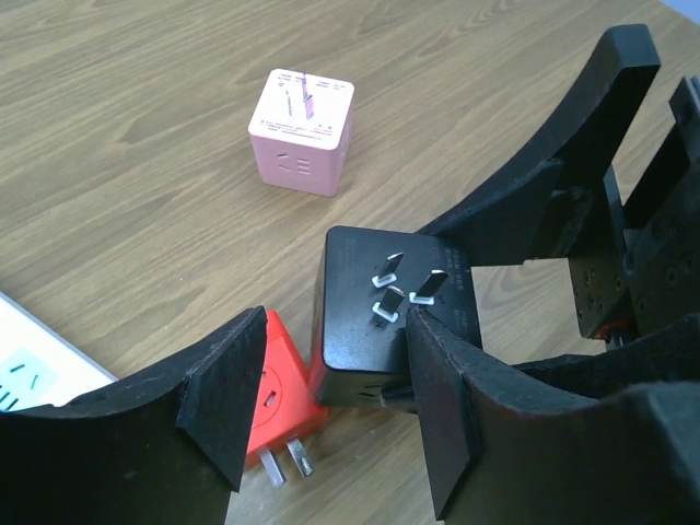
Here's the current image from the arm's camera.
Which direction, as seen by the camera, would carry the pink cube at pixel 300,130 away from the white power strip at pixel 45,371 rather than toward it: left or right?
right
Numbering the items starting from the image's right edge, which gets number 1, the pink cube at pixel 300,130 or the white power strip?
the pink cube
